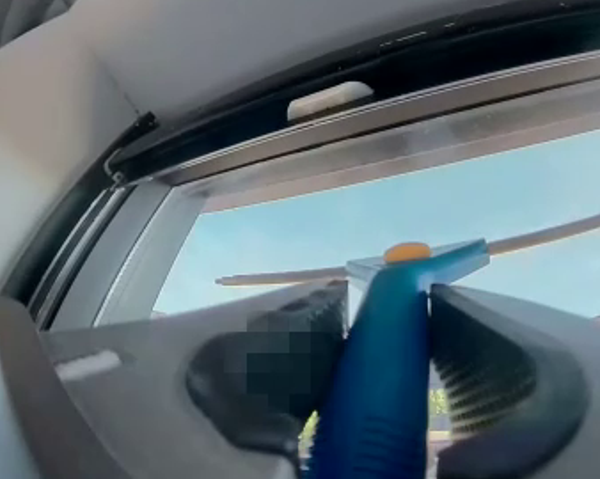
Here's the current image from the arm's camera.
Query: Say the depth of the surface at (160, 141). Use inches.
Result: 12.9 inches
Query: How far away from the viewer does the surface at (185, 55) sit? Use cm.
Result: 35.5 centimetres
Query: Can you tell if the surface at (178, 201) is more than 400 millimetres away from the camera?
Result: yes
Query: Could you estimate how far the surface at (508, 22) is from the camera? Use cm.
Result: 10.7 centimetres
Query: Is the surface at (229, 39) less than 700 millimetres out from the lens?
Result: yes
